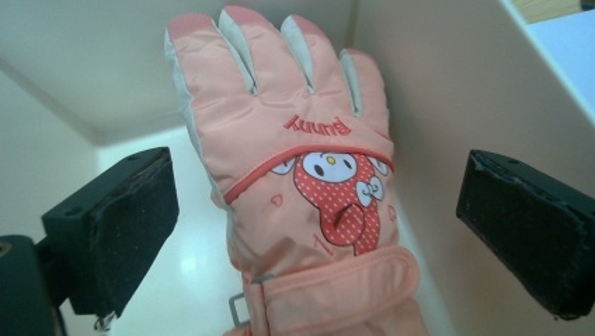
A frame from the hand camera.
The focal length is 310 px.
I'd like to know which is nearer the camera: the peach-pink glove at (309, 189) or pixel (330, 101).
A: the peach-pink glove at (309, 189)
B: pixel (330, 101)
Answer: A
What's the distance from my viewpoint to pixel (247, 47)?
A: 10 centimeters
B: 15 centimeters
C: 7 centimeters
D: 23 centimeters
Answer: B
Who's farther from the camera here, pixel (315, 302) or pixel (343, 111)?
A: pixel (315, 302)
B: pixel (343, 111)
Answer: B
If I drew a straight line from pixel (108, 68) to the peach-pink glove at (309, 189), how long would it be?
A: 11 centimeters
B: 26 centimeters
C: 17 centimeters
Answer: C
